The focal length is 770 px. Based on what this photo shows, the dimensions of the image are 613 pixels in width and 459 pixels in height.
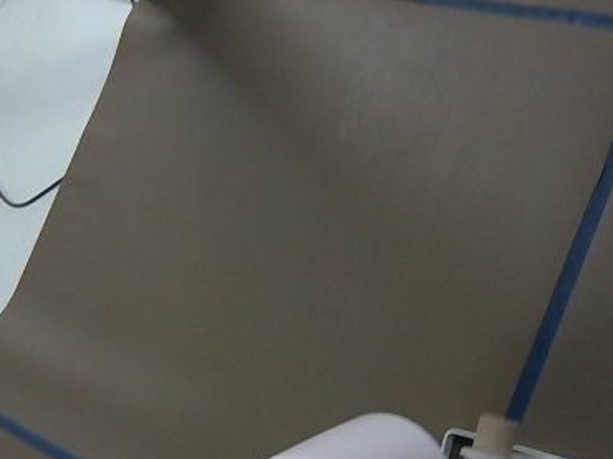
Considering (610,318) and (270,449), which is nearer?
(610,318)

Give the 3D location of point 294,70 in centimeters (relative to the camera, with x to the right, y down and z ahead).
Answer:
(-0.8, -10.7, 53.3)

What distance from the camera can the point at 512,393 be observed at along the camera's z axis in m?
0.416

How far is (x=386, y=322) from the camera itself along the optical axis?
1.509 ft

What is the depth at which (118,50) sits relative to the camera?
1.999 feet

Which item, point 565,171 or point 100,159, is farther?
point 100,159

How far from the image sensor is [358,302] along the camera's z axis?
0.471 meters

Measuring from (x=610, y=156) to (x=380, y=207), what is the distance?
0.450 ft

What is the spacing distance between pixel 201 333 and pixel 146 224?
0.095 m

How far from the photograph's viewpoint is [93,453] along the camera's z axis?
53.0cm

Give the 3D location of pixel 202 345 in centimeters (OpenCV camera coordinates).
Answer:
(-6.9, 7.7, 51.3)

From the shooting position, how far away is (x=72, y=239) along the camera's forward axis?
585 millimetres

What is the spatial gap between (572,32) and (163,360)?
0.332 meters

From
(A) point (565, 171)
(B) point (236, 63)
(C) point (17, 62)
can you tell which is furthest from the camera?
(C) point (17, 62)

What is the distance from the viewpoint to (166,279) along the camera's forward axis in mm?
539

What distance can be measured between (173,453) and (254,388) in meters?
0.073

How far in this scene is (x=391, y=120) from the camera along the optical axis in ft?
1.610

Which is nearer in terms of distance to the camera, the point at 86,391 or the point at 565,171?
the point at 565,171

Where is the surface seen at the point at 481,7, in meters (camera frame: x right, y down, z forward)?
(0.108, -0.136, 0.483)

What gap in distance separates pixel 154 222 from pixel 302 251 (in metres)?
0.121

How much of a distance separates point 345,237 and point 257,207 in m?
0.069

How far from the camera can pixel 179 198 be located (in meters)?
0.550

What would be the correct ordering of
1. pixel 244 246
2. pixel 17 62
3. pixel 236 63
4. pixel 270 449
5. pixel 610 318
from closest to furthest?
pixel 610 318
pixel 270 449
pixel 244 246
pixel 236 63
pixel 17 62
